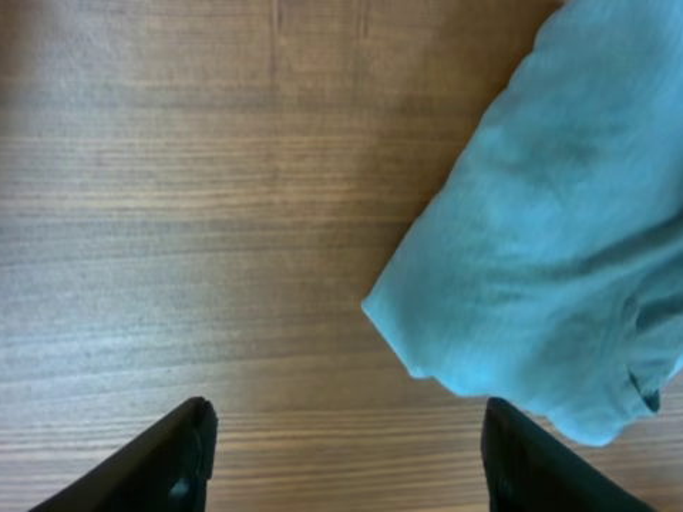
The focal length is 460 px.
Which is closer: the spot at pixel (586, 300), the spot at pixel (0, 67)?
spot at pixel (0, 67)

In this image, which is closer: the spot at pixel (336, 98) or the spot at pixel (401, 471)?
spot at pixel (336, 98)

What's the length of the vector from the spot at pixel (474, 319) to the spot at pixel (0, 67) (cm)?
23

How much further away from here is the spot at pixel (407, 484) than the spot at pixel (474, 319) (cm)?
10

Estimate the camera's range to the spot at pixel (451, 491). I need it in cm.
32

Give an estimate of the distance between the spot at pixel (407, 484) and the spot at pixel (586, 300). I need it in cm.
18

